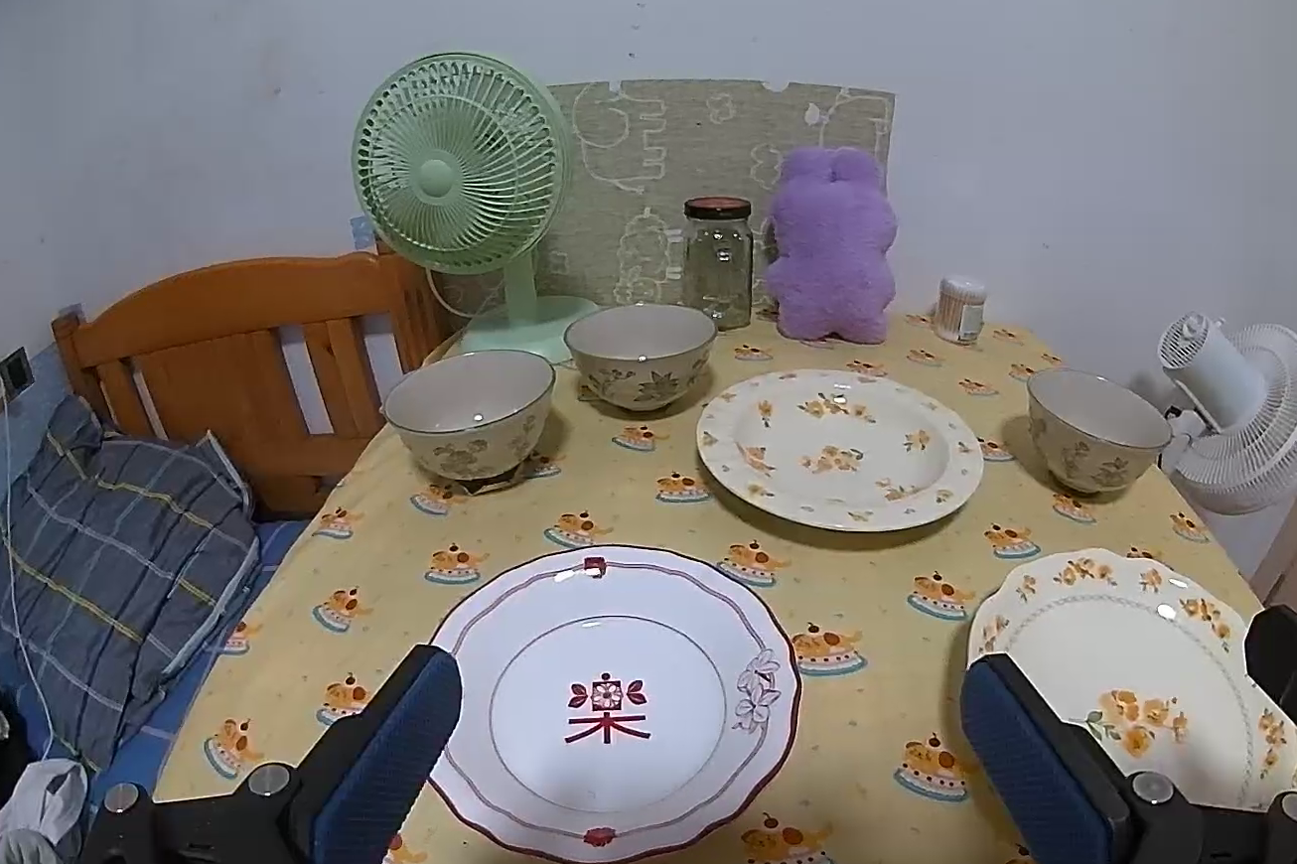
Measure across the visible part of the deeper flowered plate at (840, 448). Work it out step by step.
Physical span: about 20.7 cm
Edges: (695, 431), (985, 472)
Span in pixels = sqrt((985 - 695)^2 + (472 - 431)^2) = 293 px
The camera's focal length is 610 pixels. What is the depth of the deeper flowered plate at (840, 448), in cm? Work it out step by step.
Distance from the camera = focal length * physical span / span in pixels = 610 * 20.7 / 293 = 43.1 cm
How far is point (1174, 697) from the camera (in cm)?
25.8
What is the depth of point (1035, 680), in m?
0.276
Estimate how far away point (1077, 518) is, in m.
0.402
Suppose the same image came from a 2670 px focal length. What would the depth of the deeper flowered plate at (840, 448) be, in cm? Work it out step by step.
Distance from the camera = focal length * physical span / span in pixels = 2670 * 20.7 / 293 = 188.6 cm
